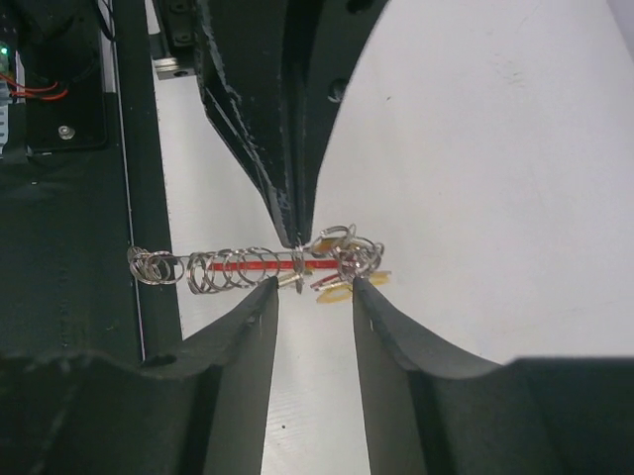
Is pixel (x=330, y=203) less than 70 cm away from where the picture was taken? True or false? True
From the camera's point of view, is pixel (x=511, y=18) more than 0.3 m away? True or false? True
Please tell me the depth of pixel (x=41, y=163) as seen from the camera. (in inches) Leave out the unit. 14.2
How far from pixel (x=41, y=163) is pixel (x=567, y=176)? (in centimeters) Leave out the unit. 60.6
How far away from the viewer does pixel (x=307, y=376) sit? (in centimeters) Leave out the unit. 37.1
